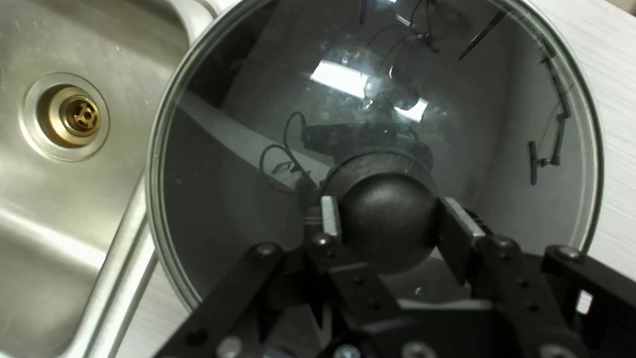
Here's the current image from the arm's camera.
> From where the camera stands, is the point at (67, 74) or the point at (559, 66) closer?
The point at (559, 66).
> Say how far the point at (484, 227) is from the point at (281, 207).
12.1 centimetres.
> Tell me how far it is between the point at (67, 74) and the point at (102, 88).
5.1 centimetres.
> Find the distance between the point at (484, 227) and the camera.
14.1 centimetres.
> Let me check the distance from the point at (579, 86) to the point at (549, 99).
1.4 centimetres.
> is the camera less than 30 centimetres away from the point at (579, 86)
Yes.
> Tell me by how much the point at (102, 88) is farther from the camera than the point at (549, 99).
29.3 centimetres.
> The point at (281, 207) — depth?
22.5 centimetres.
